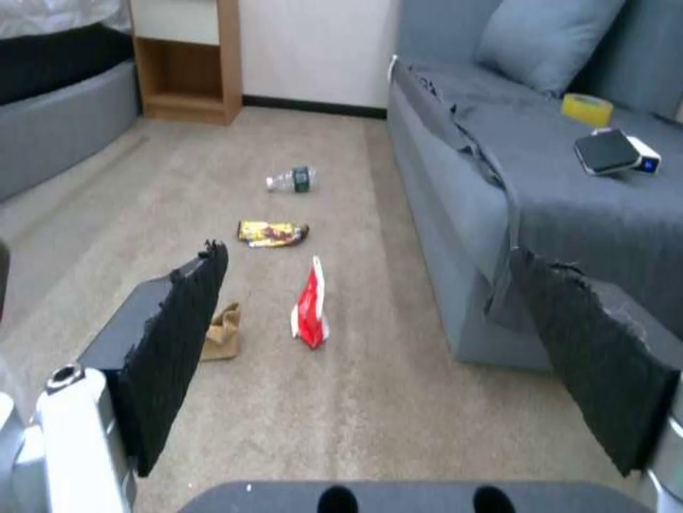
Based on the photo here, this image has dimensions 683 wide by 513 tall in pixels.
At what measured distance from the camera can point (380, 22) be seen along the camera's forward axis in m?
1.831

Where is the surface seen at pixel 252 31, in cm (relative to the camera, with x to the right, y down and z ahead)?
(-48.7, -90.7, 184.1)

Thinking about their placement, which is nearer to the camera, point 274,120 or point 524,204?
point 524,204

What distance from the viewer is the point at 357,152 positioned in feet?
5.240

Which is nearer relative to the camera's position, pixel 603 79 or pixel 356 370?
pixel 356 370

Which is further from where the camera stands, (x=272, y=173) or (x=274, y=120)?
(x=274, y=120)

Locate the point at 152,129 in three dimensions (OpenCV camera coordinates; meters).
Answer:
(-0.869, -0.438, 1.560)

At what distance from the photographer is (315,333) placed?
0.729m

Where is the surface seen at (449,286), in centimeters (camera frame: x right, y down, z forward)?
(23.5, 4.7, 76.8)

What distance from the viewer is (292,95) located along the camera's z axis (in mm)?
1965

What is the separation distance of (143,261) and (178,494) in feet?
1.736

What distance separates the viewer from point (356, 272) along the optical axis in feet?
3.111

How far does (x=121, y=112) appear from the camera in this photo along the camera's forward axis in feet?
4.808

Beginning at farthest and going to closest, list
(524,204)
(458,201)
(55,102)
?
(55,102), (458,201), (524,204)

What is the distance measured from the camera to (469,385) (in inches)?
27.95

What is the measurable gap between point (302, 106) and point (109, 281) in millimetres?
1403

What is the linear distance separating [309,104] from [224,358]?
153.3cm

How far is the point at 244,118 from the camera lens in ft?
5.887

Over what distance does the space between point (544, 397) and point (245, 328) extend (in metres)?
0.635

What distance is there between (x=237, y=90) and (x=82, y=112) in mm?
770

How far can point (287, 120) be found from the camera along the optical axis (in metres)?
1.843

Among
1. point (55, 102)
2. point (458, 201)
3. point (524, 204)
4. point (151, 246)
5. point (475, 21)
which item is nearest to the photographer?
point (524, 204)

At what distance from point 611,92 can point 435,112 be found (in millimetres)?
701
